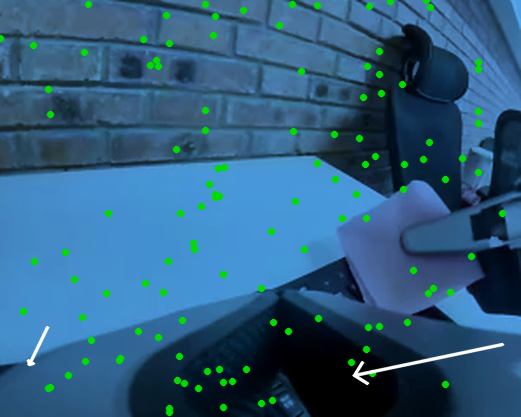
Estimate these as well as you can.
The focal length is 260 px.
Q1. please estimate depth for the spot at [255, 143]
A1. 49.1 cm

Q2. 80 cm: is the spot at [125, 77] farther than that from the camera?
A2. No

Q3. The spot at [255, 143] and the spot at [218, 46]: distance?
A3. 19.0 cm

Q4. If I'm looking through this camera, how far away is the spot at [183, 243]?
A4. 26.9 cm

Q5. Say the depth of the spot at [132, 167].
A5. 38.9 cm

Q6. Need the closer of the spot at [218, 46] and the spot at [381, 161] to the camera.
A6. The spot at [218, 46]

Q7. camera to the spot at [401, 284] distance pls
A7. 21.5 cm

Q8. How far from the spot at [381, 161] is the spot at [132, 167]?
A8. 70.4 cm

